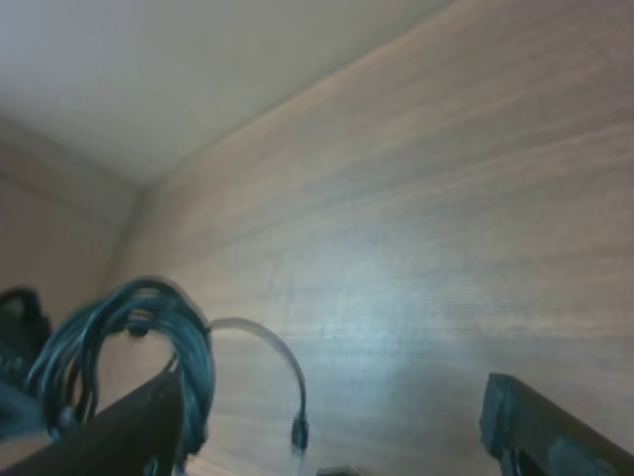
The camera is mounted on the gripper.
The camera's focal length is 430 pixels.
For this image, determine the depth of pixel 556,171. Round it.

31 cm.

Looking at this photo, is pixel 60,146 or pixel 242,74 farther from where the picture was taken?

Pixel 60,146.

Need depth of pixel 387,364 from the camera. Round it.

35 cm.

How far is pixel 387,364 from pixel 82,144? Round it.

85 cm.

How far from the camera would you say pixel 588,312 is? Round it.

26 cm.

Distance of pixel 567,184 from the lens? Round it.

30 cm.

